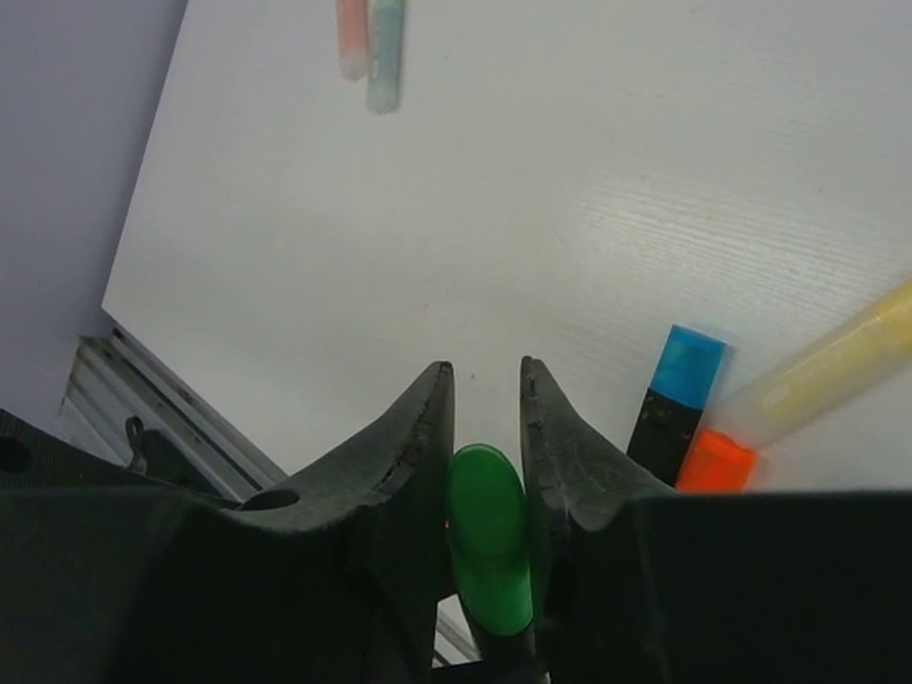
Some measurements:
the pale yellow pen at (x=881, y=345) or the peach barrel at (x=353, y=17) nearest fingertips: the pale yellow pen
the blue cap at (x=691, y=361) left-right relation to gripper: right
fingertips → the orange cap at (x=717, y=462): 17.2 cm
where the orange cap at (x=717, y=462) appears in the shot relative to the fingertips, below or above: below
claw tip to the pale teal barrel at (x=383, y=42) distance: 37.4 cm
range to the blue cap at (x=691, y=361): 29.4 cm
